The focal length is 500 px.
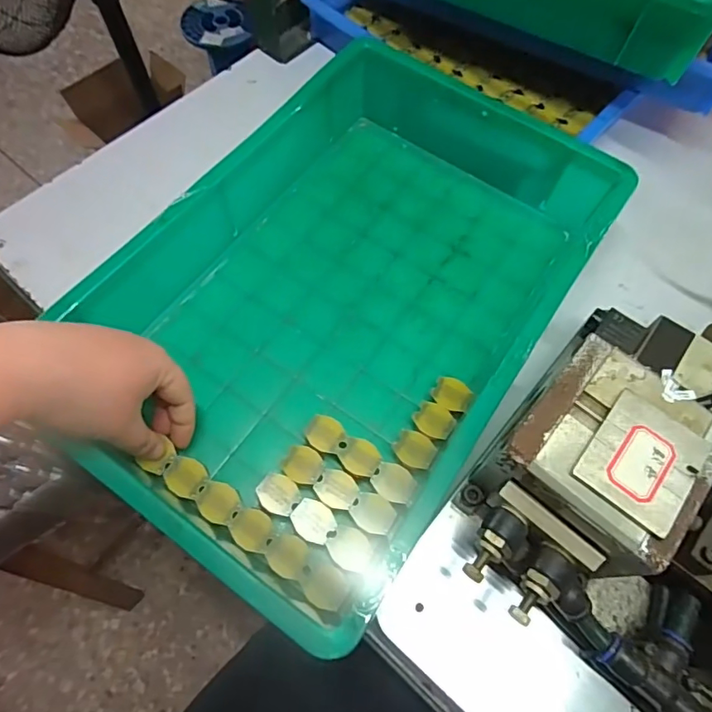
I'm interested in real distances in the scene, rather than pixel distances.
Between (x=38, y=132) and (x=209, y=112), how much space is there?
123.8 cm

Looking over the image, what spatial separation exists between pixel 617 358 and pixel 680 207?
32.5cm

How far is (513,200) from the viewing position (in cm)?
49.9

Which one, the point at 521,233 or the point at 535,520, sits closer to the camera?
the point at 535,520

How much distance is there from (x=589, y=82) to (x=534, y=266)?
0.25 meters

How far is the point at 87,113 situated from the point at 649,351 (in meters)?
1.46

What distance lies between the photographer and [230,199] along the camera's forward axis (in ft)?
1.41

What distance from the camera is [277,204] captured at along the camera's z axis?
1.588 ft

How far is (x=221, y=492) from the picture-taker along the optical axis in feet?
1.18

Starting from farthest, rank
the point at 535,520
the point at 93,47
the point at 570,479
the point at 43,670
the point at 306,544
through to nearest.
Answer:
the point at 93,47, the point at 43,670, the point at 306,544, the point at 535,520, the point at 570,479

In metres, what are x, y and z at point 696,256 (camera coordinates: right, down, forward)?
(0.319, -0.094, 0.473)

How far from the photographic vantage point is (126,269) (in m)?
0.37

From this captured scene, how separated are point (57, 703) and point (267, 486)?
2.975ft

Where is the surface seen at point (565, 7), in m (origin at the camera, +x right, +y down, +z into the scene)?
(0.178, -0.295, 0.427)

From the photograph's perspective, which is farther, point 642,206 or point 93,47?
point 93,47

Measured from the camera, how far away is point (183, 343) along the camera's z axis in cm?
42.5

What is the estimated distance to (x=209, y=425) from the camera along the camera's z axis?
1.311 feet

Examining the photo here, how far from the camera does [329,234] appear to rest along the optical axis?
474mm

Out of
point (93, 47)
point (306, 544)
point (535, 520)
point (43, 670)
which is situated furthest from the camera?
point (93, 47)

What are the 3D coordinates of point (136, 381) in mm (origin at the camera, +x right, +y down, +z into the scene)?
(-132, 15, 304)

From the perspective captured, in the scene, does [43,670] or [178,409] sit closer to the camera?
[178,409]

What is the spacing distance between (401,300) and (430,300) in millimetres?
26

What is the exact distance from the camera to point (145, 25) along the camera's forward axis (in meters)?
1.67
